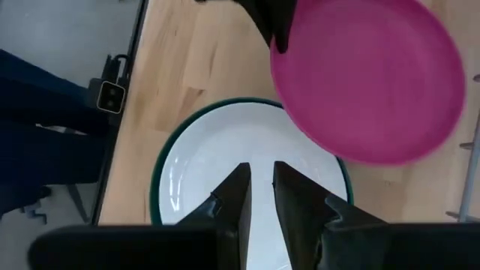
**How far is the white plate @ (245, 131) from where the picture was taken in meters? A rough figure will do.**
0.33 meters.

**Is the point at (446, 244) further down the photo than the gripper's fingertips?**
Yes.

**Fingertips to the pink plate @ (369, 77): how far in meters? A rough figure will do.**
0.20 meters.

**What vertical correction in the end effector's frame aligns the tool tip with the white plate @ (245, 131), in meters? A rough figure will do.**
Down 0.06 meters.

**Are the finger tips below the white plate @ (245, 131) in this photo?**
Yes.

